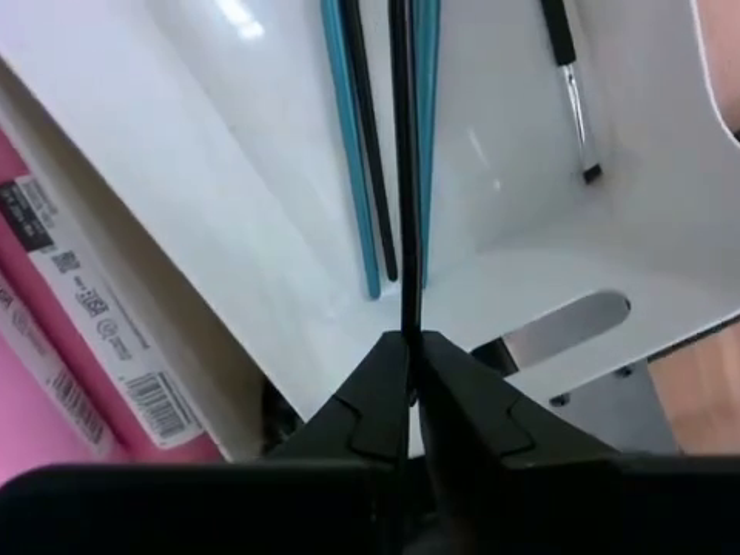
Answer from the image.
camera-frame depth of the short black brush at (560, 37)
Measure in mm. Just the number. 169
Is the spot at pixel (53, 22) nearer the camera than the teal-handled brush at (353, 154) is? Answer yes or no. Yes.
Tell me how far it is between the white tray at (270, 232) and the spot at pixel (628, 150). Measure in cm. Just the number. 13.5
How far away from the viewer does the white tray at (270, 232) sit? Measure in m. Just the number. 0.189
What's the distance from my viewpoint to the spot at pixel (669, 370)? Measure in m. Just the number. 0.249
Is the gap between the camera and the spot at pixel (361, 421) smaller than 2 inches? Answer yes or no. No.
